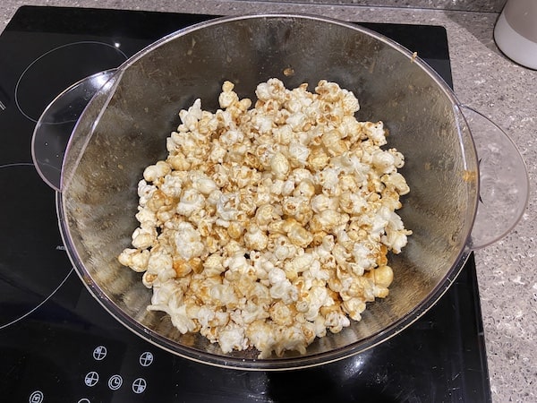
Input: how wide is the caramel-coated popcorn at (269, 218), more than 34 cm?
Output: no
